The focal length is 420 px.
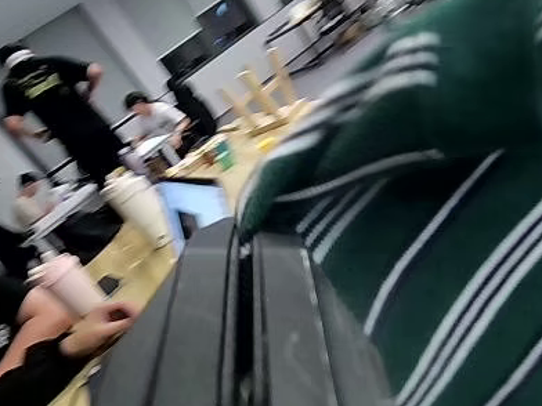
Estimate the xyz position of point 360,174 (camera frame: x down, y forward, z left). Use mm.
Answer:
(-5, 78, -16)

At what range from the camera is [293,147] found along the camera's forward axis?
0.257 ft

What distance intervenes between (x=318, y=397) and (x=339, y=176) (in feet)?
0.129

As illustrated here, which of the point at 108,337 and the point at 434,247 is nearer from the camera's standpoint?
the point at 434,247

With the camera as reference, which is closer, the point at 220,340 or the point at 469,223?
the point at 220,340

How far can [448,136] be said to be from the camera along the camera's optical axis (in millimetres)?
74

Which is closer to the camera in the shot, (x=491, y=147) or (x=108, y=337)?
(x=491, y=147)

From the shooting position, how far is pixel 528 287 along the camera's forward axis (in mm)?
77

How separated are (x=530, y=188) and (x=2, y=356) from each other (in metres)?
1.024

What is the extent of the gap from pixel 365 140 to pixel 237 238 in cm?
2.9

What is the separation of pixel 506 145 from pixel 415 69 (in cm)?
2.0

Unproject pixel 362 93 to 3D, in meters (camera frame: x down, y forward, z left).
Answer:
(-0.020, 0.075, -0.016)

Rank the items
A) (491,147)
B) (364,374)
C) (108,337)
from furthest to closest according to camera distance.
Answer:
1. (108,337)
2. (491,147)
3. (364,374)

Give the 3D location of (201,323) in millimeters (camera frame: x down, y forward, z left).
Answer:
(17, 58, 10)

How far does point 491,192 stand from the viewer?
78 mm

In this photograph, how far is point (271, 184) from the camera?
0.078 m

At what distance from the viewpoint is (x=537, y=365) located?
3.03 inches

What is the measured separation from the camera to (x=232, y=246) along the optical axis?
6.9 cm

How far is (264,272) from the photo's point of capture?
0.065 m

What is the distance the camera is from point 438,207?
0.080 metres

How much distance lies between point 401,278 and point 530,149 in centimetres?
3.1

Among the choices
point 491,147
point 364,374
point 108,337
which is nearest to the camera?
point 364,374

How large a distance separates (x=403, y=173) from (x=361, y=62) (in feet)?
0.072
